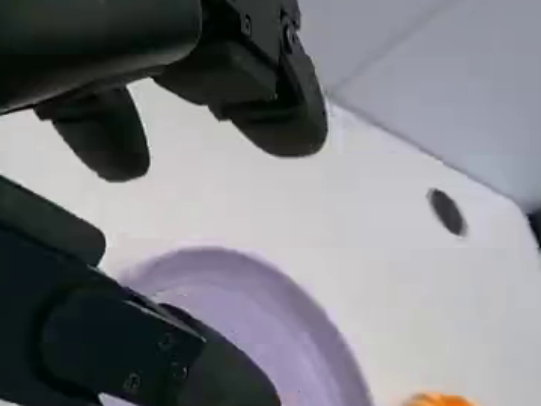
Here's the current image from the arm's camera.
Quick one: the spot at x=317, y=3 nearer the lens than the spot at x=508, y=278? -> Yes.
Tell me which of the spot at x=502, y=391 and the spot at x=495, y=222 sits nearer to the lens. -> The spot at x=502, y=391.
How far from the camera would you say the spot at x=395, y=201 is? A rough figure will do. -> About 24 inches.
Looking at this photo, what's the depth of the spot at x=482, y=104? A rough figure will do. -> About 26 inches.
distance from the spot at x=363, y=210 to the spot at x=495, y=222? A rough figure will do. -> About 11 inches.
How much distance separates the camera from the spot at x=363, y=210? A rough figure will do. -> About 22 inches.
